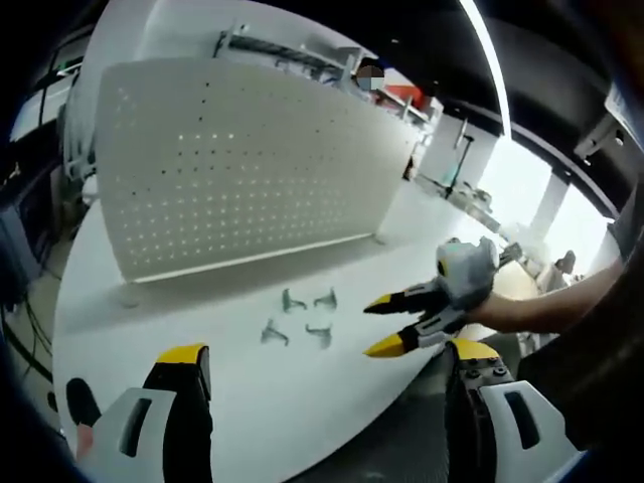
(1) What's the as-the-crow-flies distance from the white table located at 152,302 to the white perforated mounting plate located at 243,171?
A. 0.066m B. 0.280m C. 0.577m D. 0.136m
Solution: B
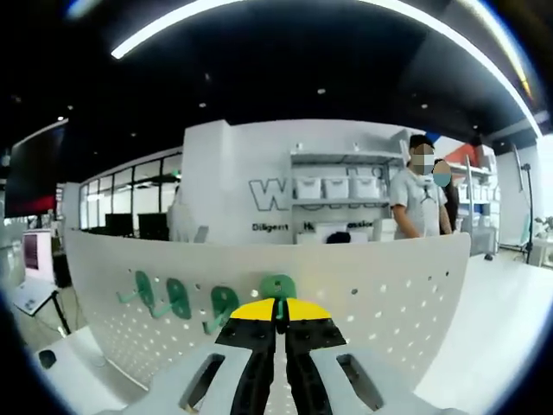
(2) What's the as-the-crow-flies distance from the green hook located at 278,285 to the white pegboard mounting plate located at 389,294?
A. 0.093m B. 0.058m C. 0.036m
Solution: A
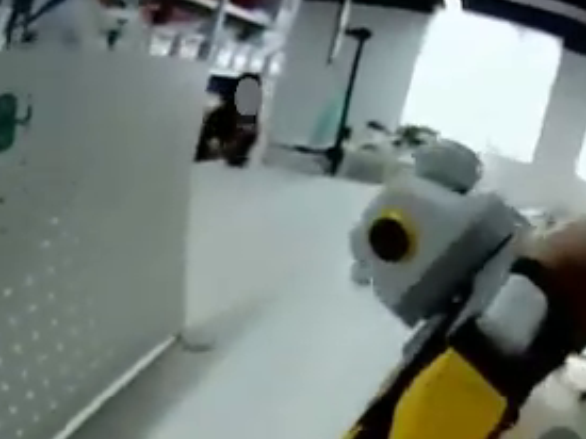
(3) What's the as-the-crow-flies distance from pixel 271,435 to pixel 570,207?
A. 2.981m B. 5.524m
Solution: B
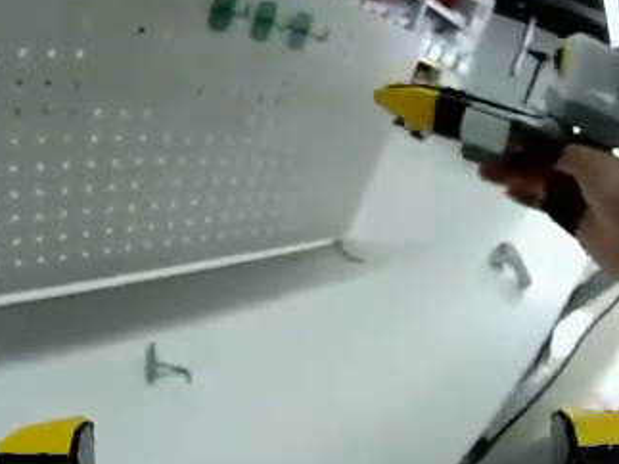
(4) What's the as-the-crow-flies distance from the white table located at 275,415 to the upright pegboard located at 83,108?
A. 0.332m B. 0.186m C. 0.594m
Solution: A
